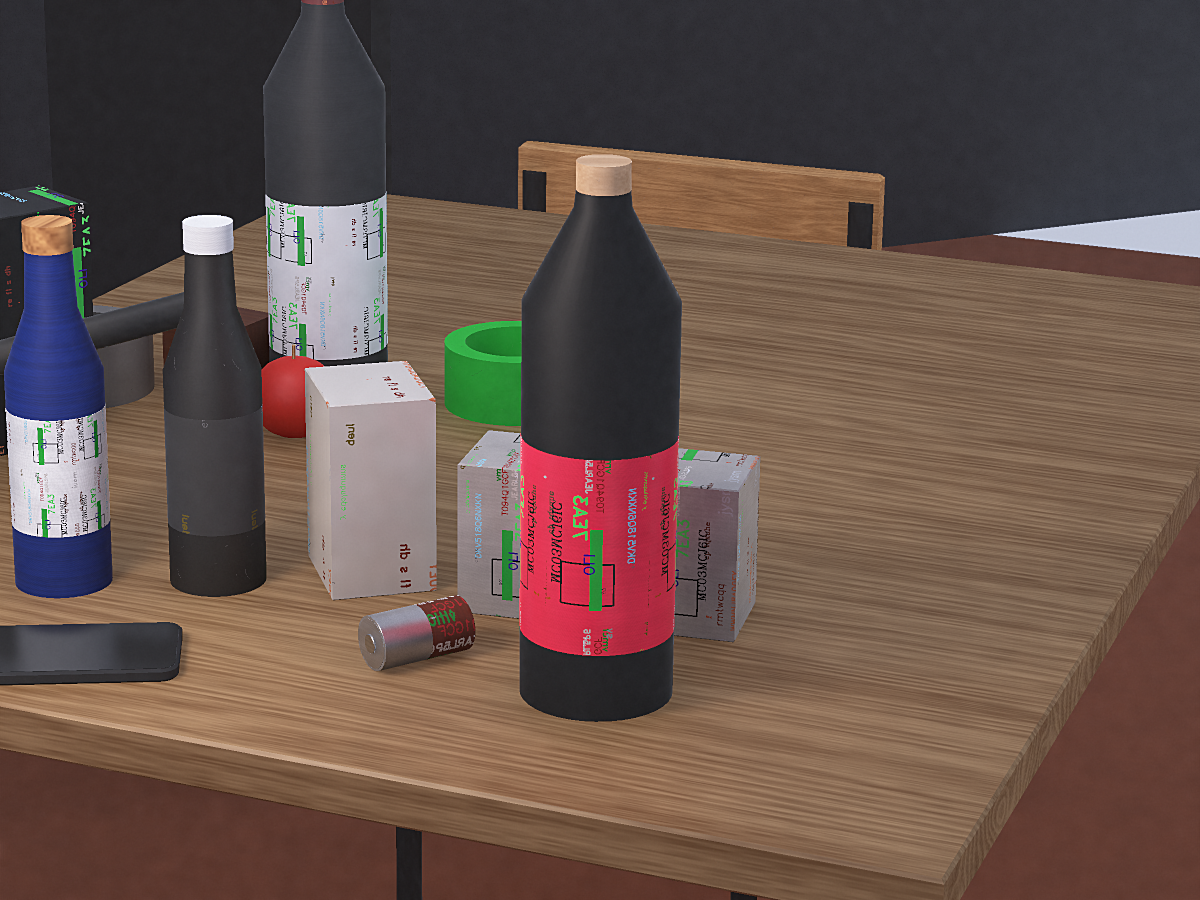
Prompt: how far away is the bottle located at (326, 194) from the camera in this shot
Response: approx. 2.11 m

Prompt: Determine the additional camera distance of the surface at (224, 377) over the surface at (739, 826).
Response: approx. 0.25 m

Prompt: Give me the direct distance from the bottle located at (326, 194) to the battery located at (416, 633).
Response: approx. 0.50 m

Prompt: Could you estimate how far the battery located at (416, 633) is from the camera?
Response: approx. 1.70 m

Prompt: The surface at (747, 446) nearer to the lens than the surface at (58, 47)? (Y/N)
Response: Y

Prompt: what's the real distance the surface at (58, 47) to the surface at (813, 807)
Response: approx. 2.26 m

